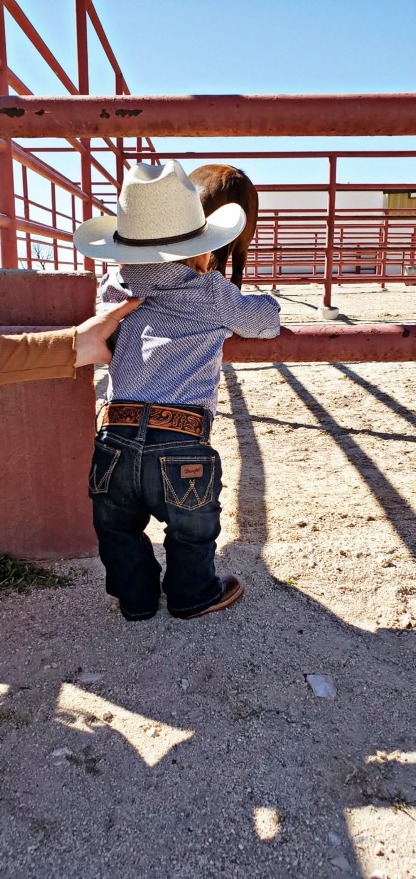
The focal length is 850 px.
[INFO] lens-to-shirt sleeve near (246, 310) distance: 1.6 m
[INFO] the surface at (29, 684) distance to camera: 1.4 m
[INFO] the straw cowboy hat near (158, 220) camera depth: 1.5 m
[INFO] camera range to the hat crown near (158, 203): 1.5 m
